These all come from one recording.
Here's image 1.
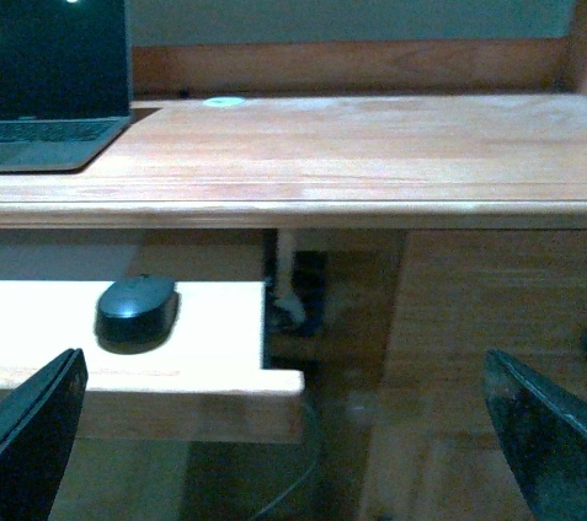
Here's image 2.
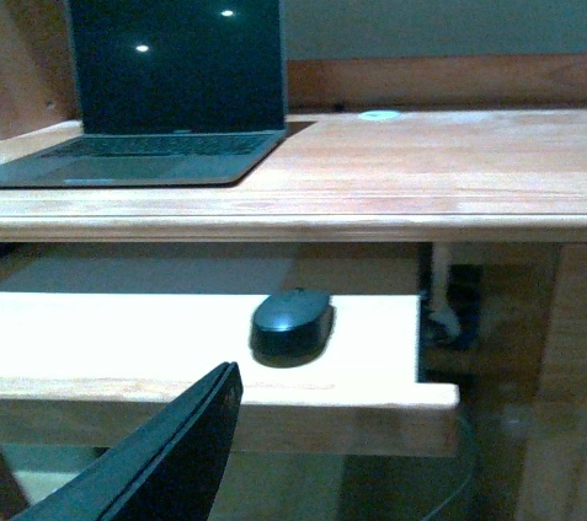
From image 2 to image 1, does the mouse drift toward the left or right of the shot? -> left
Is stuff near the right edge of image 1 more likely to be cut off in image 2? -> yes
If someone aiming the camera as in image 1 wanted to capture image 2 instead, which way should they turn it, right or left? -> left
